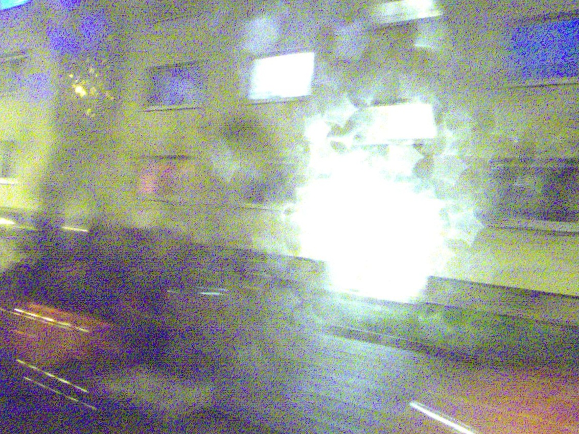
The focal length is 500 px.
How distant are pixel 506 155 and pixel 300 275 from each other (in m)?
5.39

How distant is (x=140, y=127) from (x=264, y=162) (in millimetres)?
4990

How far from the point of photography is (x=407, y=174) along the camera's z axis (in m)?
12.1

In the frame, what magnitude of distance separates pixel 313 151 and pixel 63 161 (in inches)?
307

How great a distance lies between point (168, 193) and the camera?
43.4 feet

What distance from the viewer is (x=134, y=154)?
16.4m

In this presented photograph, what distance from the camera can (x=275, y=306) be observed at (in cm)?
951

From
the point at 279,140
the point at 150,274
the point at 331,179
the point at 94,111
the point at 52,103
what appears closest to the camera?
the point at 150,274

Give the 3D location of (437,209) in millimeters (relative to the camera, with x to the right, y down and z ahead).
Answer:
(3234, -144, 11369)

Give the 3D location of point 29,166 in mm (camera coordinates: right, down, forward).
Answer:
(-7990, -1501, 15106)

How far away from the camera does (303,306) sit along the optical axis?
32.5 ft

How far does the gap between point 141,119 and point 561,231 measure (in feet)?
40.2

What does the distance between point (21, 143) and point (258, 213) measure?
8.21 meters

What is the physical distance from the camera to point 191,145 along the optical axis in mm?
15118

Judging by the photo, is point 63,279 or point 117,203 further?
point 117,203

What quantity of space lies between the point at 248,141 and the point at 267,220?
2222mm

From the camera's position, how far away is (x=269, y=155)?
13.7 m

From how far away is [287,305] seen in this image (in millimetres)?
9856

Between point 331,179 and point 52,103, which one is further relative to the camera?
point 52,103

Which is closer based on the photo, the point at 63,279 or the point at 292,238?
the point at 63,279

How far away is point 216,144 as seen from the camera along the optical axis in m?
14.6

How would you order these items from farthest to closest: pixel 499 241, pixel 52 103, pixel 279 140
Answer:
pixel 52 103
pixel 279 140
pixel 499 241

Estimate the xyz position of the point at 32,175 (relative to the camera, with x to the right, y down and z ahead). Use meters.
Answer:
(-7.86, -1.22, 14.98)
